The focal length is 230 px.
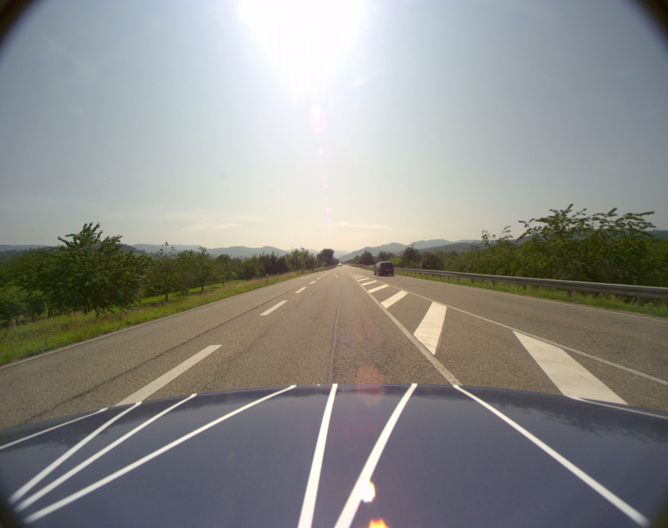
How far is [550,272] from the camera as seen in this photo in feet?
52.5

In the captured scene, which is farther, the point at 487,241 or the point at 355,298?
the point at 487,241

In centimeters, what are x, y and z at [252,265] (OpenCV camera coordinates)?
(-2251, -20, 6420)

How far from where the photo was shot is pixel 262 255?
258 ft

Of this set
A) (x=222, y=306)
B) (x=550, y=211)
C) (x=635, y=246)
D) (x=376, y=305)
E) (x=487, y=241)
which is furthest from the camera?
(x=487, y=241)

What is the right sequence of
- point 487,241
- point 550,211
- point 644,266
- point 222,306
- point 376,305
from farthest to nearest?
point 487,241 → point 550,211 → point 644,266 → point 222,306 → point 376,305

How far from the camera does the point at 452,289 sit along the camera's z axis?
13758 mm

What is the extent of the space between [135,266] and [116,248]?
1.78 m

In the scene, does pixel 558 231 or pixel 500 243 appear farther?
pixel 500 243

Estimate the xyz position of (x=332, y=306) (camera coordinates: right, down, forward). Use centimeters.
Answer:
(-10, 156, 924)

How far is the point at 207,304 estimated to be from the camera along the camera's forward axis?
37.9 feet

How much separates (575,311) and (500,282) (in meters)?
4.65

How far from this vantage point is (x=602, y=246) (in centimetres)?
1458

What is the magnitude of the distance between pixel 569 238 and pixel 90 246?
33851mm

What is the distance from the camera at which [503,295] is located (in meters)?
10.8

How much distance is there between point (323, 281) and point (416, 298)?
12.3m

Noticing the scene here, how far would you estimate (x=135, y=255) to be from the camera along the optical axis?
20.9 meters

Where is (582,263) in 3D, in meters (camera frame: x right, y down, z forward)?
(14.85, -0.20, 14.06)

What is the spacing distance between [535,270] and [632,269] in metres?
4.21

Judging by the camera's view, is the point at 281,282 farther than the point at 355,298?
Yes

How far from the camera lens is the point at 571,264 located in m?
15.1

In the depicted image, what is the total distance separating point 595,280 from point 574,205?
15.9 ft

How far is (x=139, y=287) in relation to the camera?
20164 millimetres
